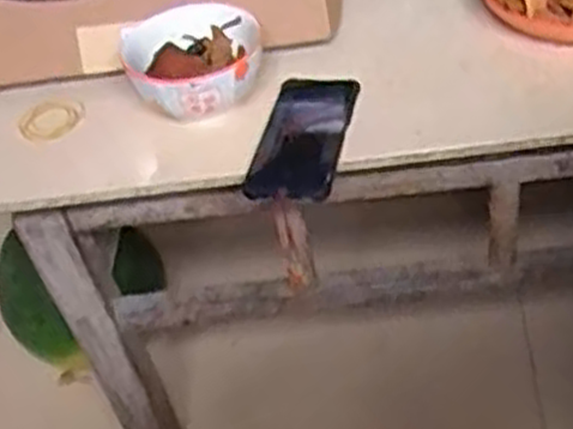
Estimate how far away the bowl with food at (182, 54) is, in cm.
84.1
